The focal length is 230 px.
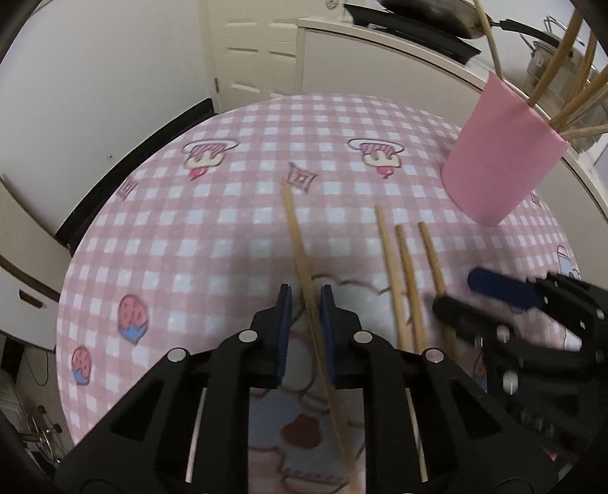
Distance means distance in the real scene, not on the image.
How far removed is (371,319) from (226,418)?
0.097 m

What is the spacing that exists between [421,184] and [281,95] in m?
1.171

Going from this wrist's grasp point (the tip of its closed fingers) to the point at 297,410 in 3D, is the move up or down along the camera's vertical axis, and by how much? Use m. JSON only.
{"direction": "down", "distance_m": 0.055}

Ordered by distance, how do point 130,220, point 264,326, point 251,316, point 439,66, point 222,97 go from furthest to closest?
point 222,97 → point 439,66 → point 130,220 → point 251,316 → point 264,326

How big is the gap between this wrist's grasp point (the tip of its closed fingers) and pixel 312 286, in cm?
0.6

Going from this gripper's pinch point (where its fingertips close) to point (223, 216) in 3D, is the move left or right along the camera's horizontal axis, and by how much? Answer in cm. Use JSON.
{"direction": "left", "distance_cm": 5.6}

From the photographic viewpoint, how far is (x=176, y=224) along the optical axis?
147 millimetres

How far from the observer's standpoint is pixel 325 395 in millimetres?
100

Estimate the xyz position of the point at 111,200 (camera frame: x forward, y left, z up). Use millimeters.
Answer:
(155, 172, 30)

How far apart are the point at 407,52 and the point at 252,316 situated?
441 mm

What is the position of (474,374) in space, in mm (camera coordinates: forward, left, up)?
(102, -109, -90)

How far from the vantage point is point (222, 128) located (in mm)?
205

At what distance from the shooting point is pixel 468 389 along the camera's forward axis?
1.78 inches

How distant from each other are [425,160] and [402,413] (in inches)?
8.37

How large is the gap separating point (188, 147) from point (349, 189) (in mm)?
150

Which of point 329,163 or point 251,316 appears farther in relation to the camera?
point 329,163

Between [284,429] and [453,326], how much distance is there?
0.104m

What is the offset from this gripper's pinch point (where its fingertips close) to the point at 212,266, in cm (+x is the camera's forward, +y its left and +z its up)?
(0.3, 5.6, 1.6)

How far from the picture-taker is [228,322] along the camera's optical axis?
0.118m

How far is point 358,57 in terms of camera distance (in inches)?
13.36

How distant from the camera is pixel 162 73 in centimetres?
92.9

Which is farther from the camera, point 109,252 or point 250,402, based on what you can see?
point 109,252

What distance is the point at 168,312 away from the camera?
116 mm

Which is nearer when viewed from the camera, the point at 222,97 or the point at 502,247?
the point at 502,247

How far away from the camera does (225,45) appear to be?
3.134 feet

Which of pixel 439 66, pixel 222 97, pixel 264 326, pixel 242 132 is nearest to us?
pixel 264 326

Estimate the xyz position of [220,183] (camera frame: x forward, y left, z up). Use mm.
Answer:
(167, 64, 38)
